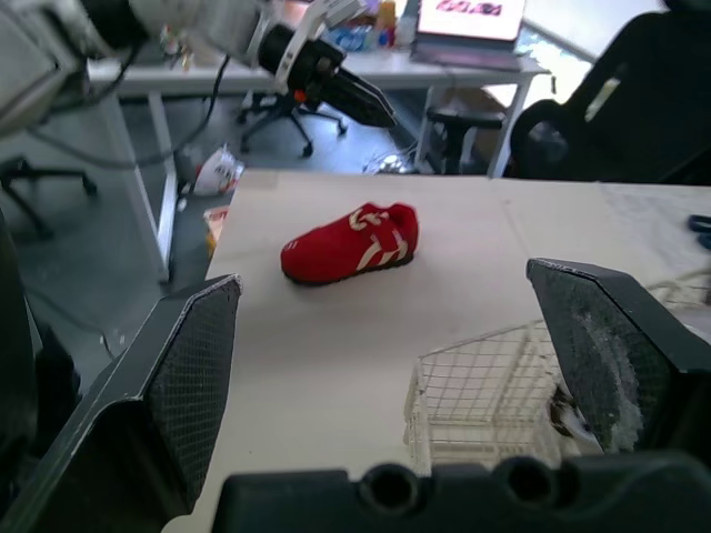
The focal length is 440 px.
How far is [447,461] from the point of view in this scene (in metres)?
0.348

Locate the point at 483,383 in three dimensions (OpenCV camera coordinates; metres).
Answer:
(0.108, 0.102, 0.378)

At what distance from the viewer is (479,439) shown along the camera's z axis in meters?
0.360

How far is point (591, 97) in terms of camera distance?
45.57 inches

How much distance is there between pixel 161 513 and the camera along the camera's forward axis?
67 millimetres

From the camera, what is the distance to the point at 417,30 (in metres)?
1.440

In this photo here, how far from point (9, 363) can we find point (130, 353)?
33.1 centimetres

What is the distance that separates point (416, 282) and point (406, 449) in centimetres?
19.9

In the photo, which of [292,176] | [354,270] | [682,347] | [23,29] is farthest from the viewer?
[292,176]

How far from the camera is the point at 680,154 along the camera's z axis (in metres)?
0.851

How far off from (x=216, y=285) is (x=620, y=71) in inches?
51.84

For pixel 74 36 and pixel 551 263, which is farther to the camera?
pixel 74 36

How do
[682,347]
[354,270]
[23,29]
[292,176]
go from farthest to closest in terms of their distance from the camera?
[292,176] > [354,270] > [23,29] > [682,347]

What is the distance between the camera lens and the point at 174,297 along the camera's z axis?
0.081m

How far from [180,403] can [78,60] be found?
396 millimetres

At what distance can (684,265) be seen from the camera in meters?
0.559

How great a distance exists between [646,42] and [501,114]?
1.346ft

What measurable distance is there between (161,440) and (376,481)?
0.034 m

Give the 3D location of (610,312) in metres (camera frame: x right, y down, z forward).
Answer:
(0.041, 0.008, 0.071)

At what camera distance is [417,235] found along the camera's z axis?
50.5 cm

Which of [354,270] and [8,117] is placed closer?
[8,117]

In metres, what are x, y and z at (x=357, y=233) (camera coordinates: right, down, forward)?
(-0.003, -0.036, 0.483)

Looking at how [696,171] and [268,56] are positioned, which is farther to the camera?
[696,171]
